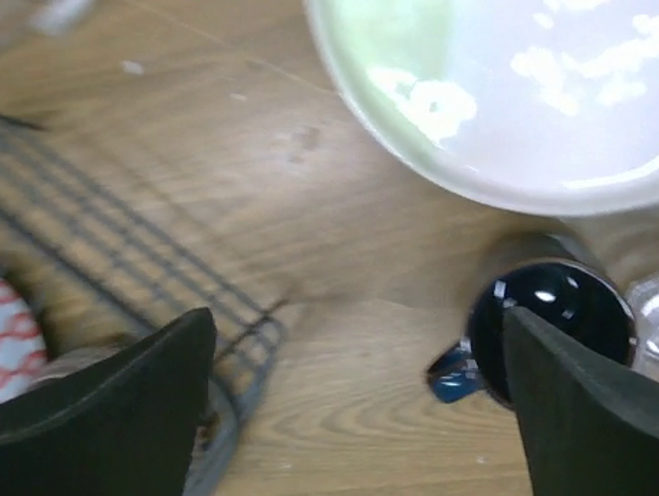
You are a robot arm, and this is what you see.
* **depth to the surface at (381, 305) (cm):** 30.4
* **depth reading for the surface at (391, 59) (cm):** 23.0
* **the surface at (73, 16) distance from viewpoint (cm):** 32.1
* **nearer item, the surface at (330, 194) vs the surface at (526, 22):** surface at (526, 22)
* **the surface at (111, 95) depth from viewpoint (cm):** 32.8
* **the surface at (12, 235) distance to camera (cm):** 36.6
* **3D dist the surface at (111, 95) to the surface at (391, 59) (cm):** 17.7
